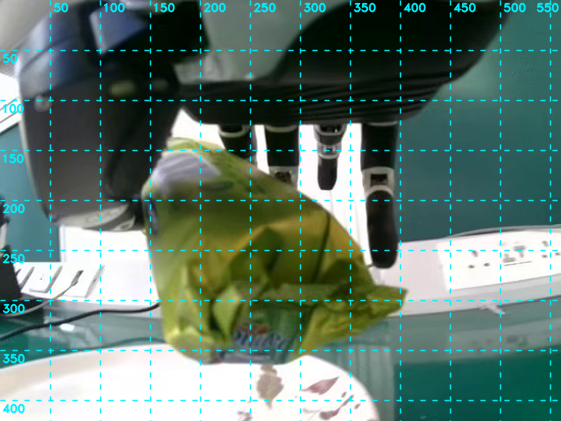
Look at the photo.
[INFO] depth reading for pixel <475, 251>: 17 inches
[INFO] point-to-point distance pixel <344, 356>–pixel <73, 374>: 10 inches
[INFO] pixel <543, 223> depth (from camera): 18 inches
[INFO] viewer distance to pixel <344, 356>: 12 inches
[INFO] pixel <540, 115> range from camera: 18 inches
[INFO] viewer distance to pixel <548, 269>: 15 inches
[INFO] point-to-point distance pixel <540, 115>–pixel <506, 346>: 16 inches
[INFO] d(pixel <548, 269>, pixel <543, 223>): 4 inches
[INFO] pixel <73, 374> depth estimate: 9 inches
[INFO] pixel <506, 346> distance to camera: 11 inches
